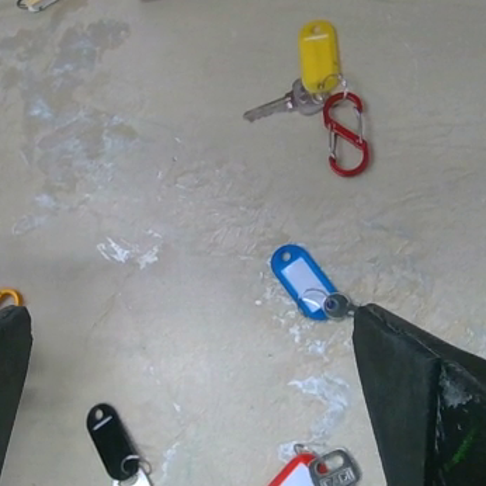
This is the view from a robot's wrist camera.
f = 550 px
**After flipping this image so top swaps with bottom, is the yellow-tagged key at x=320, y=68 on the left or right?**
right

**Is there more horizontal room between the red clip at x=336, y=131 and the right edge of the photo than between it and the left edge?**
no

